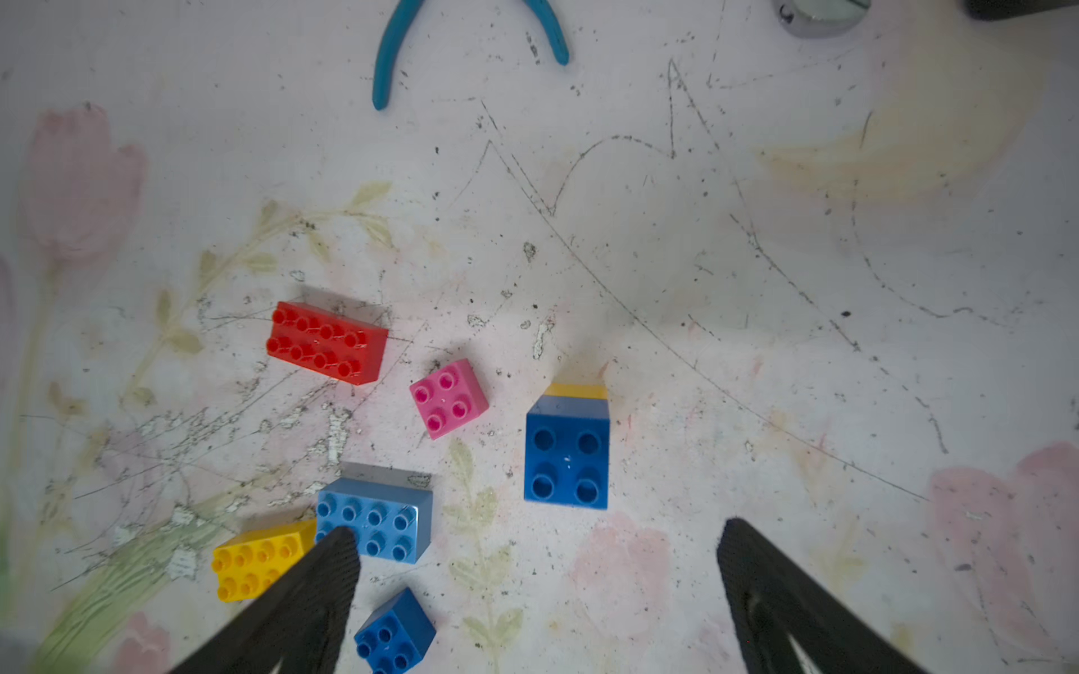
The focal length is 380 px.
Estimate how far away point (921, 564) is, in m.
0.189
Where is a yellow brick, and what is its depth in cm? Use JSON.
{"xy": [253, 560], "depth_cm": 23.1}
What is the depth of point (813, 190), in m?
0.196
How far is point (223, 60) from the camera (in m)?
0.253
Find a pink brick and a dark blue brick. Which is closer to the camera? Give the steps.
Pink brick: at (451, 401), depth ~ 20.9 cm
Dark blue brick: at (567, 429), depth ~ 14.0 cm
Compare the depths: 14.0 < 20.9
Closer: dark blue brick
